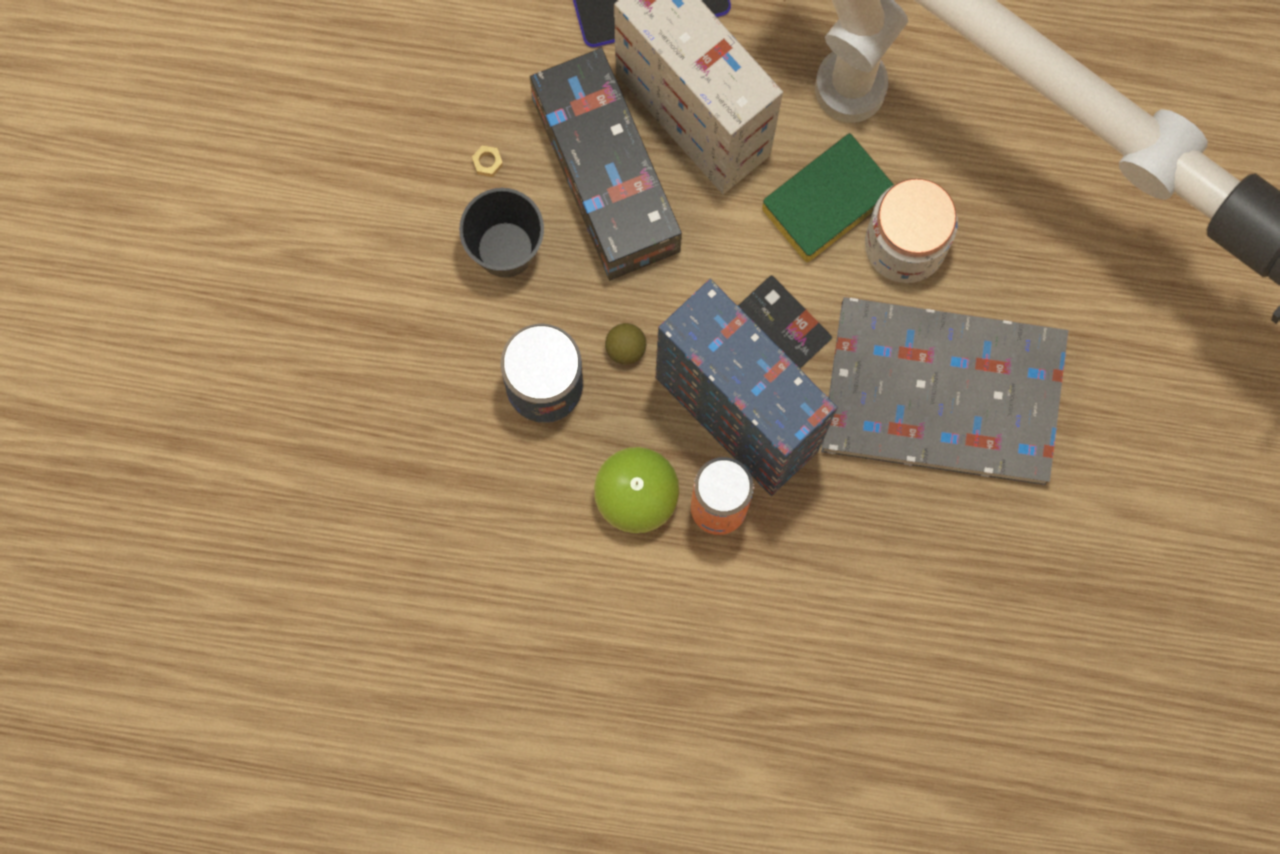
Input: What's the as-the-crow-flies distance from the sponge at (827, 197) to the book at (946, 391) in cm? Answer in a sentence.
Output: The distance from the sponge at (827, 197) to the book at (946, 391) is 22 cm.
Input: Estimate the camera's range to the spot at pixel (1013, 31). Use cm. Answer in a sentence.
Output: The depth at the spot at pixel (1013, 31) is 218 cm.
Input: depth from camera for the sponge at (827, 197)
Use cm. Answer in a sentence.
Output: The sponge at (827, 197) is at a depth of 249 cm.
